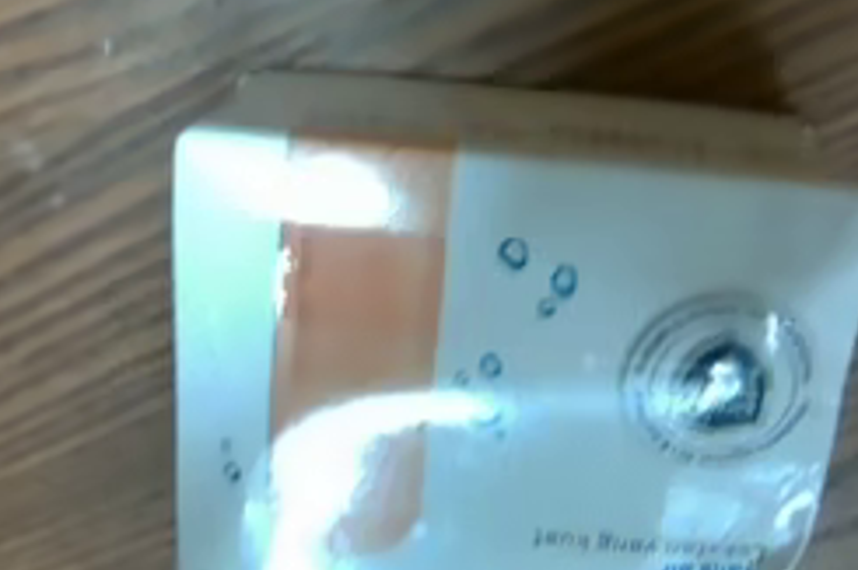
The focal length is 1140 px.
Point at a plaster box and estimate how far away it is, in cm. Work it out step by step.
Position in the image: (492, 449)
Endpoints: (176, 470), (824, 470)
Size in the image = 824 − 176 = 648 px
Actual size ≈ 7.5 cm
Depth = focal length × actual size / size in the image = 1140 × 7.5 / 648 = 13.2 cm
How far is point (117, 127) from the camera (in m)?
0.170
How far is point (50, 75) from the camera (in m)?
0.168
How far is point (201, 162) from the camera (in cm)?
12.5
